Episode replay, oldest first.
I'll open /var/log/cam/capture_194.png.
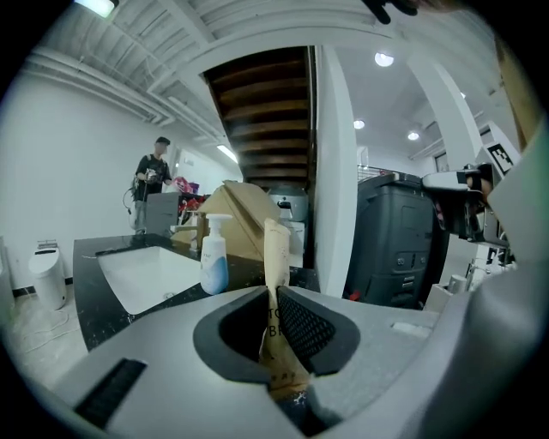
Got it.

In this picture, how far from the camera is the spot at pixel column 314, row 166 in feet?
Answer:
roughly 7.7 feet
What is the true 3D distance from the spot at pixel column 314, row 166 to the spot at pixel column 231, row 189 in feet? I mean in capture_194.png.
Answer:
roughly 7.7 feet
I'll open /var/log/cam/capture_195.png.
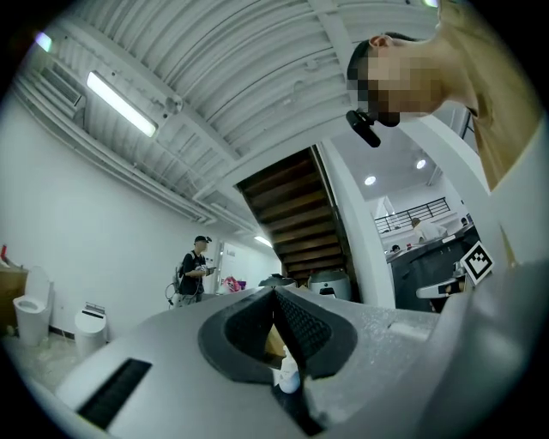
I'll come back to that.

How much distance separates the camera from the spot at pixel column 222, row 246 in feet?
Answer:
roughly 10.3 feet
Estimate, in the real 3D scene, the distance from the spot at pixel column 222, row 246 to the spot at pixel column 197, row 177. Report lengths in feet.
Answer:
roughly 5.9 feet
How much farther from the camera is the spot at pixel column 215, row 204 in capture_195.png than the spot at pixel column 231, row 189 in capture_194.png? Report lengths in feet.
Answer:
6.1 feet
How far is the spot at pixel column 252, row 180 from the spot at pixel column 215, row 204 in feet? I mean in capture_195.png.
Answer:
roughly 2.8 feet
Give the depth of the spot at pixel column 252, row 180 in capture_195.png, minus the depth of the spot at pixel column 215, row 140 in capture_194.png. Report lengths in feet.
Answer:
-1.5 feet
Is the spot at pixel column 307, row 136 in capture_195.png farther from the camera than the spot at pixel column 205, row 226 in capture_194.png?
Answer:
yes
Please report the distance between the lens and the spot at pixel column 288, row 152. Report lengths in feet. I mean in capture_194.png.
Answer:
roughly 6.7 feet
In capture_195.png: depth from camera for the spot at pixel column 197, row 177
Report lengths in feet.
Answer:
roughly 6.8 feet
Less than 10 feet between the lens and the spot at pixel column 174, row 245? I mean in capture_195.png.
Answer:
yes
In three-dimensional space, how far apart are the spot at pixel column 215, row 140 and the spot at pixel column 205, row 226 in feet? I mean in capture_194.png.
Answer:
roughly 9.7 feet
